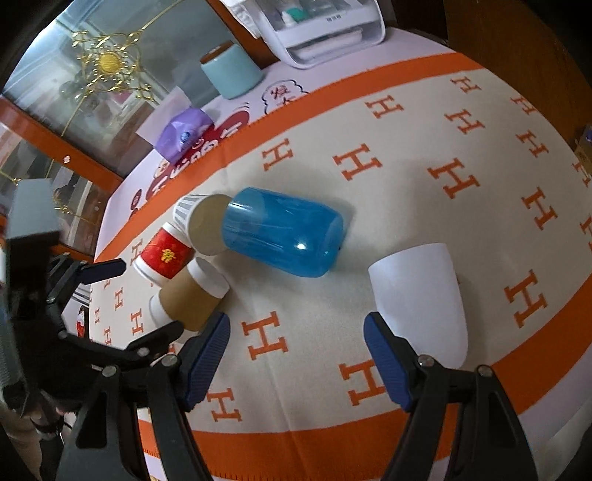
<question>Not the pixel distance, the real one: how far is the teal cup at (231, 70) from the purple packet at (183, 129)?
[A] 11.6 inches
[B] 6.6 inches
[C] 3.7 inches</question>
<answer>B</answer>
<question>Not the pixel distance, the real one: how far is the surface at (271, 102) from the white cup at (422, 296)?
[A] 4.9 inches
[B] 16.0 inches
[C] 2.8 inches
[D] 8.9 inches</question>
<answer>B</answer>
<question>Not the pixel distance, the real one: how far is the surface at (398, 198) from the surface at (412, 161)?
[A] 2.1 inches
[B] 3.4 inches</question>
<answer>A</answer>
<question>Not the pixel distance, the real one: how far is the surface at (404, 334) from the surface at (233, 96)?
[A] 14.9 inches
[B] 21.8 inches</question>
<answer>B</answer>
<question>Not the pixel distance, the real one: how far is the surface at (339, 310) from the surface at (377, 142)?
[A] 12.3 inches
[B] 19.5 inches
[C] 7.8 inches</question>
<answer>C</answer>
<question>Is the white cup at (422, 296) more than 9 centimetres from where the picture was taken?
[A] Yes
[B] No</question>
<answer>A</answer>
